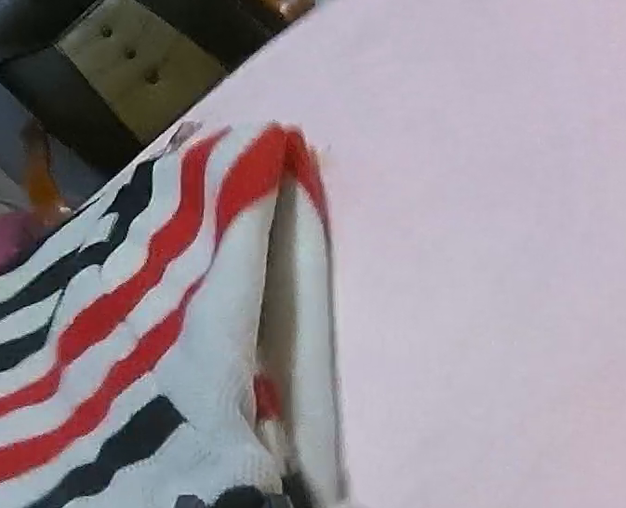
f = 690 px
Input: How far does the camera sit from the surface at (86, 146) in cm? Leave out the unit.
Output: 129.1
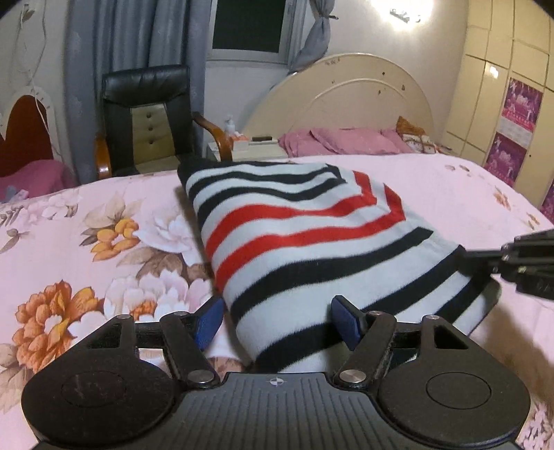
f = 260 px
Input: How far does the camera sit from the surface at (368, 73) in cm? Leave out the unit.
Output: 151.7
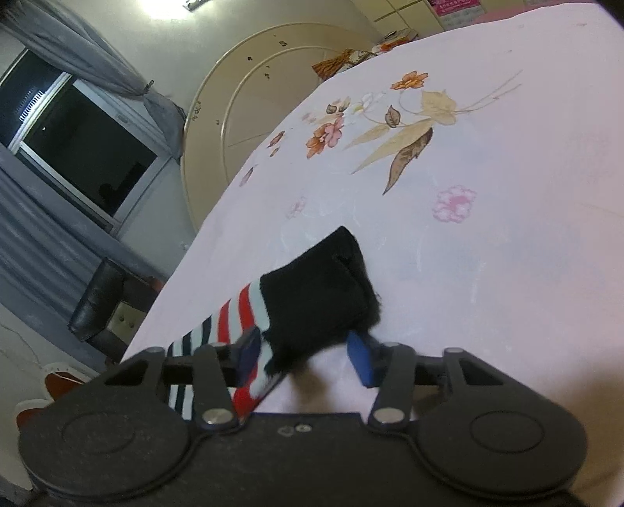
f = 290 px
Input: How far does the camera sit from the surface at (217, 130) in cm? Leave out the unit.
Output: 146.3
